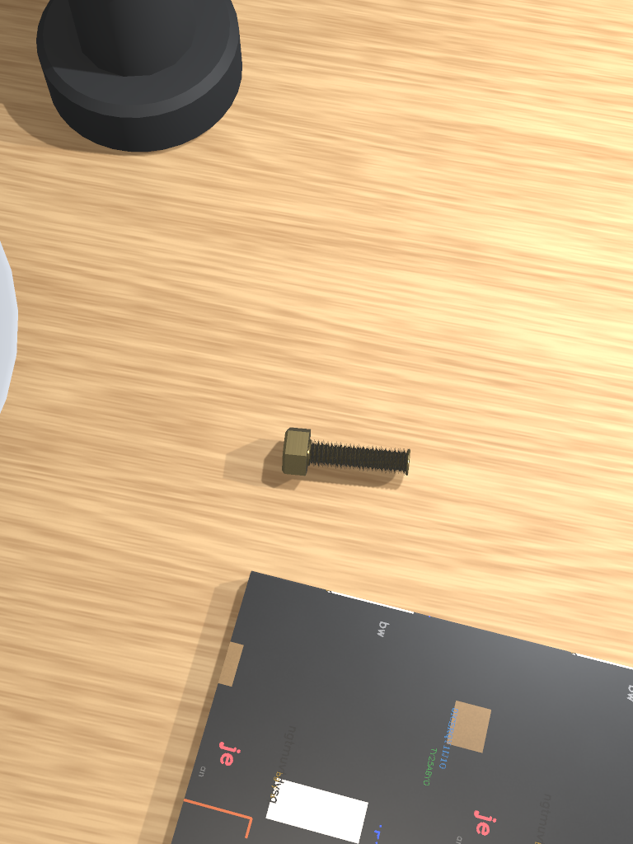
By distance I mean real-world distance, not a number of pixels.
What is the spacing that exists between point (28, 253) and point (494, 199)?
0.221m

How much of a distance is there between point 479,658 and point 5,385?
23.0 centimetres

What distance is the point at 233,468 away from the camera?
21.71 inches

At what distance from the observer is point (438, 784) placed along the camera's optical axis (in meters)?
0.489

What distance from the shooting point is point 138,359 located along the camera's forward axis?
57.2cm

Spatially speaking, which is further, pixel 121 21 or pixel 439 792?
pixel 121 21

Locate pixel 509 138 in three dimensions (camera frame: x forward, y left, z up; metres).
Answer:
(0.617, -0.094, 0.137)

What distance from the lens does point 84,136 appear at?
613 millimetres

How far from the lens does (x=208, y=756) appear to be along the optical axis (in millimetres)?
494

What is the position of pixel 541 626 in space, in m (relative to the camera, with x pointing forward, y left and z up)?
(0.524, -0.093, -0.084)

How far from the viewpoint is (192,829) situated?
1.586ft

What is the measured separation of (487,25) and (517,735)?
0.355 meters

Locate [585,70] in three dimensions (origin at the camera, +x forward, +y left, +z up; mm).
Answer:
(633, -134, 175)

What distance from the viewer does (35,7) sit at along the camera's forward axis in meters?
0.650

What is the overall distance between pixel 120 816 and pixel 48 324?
220 mm

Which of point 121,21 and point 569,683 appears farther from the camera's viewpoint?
point 121,21

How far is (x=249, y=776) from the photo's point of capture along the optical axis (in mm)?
491

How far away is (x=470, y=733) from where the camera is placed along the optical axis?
1.629ft

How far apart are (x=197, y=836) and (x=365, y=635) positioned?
101 millimetres

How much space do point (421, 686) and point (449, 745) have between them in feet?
0.082
